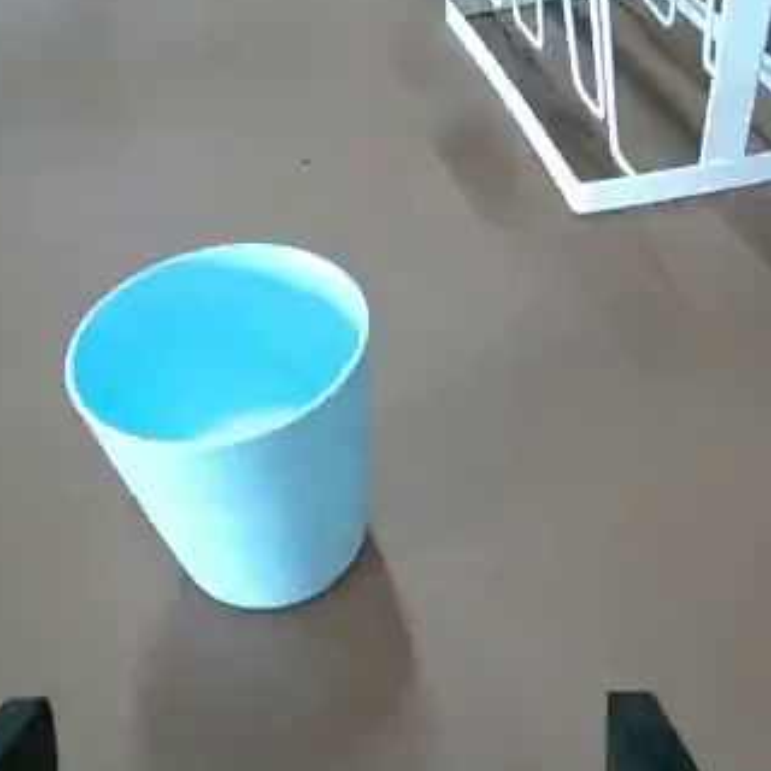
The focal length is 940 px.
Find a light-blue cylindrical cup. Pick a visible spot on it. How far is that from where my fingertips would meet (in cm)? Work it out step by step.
Where the fingertips would meet: pixel (339, 699), depth ≈ 15.6 cm
Light-blue cylindrical cup: pixel (220, 367), depth ≈ 28.9 cm
Ahead = object depth - fingertip depth = 28.9 - 15.6 = 13.3 cm
Right of the fingertips ≈ -4.4 cm
Down from the fingertips ≈ -5.6 cm
Straight-line distance = √(ahead² + right² + down²) = √(13.3² + (-4.4)² + (-5.6)²) = 15.1 cm
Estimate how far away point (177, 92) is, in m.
0.526
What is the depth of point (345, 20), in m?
0.577
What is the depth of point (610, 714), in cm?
13.0
